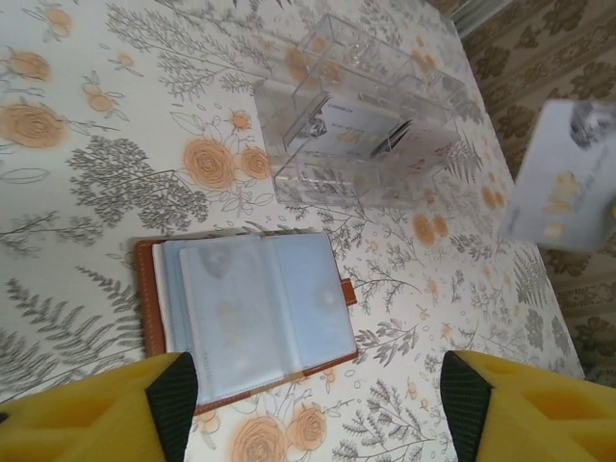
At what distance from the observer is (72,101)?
8.85 inches

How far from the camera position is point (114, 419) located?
2.43 inches

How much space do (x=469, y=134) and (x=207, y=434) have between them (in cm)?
58.6

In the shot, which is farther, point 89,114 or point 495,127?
point 495,127

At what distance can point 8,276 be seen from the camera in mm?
179

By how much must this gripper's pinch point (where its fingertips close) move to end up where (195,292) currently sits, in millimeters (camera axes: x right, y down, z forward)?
(-71, 2, 130)

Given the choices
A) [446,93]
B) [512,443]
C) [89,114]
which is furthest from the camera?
[446,93]

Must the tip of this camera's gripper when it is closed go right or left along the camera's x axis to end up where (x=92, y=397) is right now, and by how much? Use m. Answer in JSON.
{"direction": "left", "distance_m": 0.043}

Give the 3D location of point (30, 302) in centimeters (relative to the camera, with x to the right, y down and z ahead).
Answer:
(-13.7, 3.5, 18.1)

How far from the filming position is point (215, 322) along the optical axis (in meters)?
0.226

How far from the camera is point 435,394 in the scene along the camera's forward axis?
352mm

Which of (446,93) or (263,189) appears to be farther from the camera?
(446,93)

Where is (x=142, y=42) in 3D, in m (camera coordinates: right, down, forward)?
(-0.122, -0.137, 0.269)

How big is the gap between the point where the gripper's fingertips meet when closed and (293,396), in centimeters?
18.1

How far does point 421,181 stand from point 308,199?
19.7 centimetres

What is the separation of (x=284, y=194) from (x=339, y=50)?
0.754 ft

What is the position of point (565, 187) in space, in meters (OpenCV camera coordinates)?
(0.128, -0.022, 0.186)

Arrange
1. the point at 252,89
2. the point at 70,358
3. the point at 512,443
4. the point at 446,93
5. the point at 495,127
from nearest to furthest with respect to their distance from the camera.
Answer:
the point at 512,443 < the point at 70,358 < the point at 252,89 < the point at 446,93 < the point at 495,127

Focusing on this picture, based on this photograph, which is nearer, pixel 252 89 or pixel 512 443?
pixel 512 443

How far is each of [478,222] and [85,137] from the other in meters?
0.485

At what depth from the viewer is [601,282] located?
637mm

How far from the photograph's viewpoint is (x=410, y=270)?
389 mm

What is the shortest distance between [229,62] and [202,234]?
6.34 inches

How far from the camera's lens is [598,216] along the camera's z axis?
0.191 m

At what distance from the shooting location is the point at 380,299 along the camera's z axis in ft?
1.131

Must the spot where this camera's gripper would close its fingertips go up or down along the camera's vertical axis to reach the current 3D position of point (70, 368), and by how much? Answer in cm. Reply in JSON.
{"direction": "down", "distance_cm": 3.3}

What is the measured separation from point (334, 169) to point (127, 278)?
0.214 m
